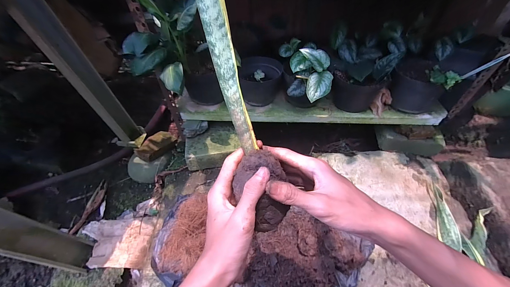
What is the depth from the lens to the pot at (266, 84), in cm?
82.7
